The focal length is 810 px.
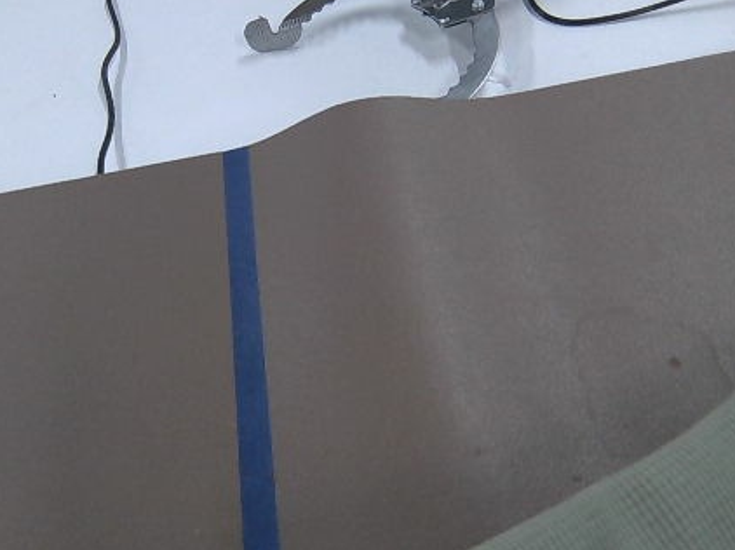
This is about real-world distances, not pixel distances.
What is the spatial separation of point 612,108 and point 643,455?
0.427 ft

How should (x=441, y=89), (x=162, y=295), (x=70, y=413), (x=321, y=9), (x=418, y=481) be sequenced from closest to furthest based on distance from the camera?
1. (x=418, y=481)
2. (x=70, y=413)
3. (x=162, y=295)
4. (x=441, y=89)
5. (x=321, y=9)

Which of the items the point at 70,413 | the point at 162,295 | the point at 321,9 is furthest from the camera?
the point at 321,9

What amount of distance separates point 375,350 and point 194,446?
62mm

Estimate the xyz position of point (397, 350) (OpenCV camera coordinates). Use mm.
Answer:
(9, 23, 248)

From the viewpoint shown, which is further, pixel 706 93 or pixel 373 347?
pixel 706 93

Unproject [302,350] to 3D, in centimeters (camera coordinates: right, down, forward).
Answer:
(-2.0, 2.4, 25.1)

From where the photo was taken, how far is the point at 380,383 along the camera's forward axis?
24.2cm

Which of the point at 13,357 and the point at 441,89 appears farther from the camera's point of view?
the point at 441,89

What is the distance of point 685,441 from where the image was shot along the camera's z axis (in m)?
0.220

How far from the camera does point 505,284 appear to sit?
25.7 centimetres

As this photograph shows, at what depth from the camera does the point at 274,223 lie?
0.282m

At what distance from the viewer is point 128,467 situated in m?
0.235

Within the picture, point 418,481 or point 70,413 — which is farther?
point 70,413

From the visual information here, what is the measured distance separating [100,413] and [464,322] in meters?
0.116

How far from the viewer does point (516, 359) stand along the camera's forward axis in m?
0.242

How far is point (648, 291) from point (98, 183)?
7.80 inches

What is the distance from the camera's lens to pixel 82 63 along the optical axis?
51.7 cm

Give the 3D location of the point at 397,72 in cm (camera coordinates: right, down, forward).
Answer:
(1.7, -11.8, 47.5)

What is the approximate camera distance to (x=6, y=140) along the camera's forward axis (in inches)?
18.79

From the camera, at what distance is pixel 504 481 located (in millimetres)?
221

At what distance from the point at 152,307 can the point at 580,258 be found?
14.0cm

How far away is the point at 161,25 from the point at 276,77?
104mm
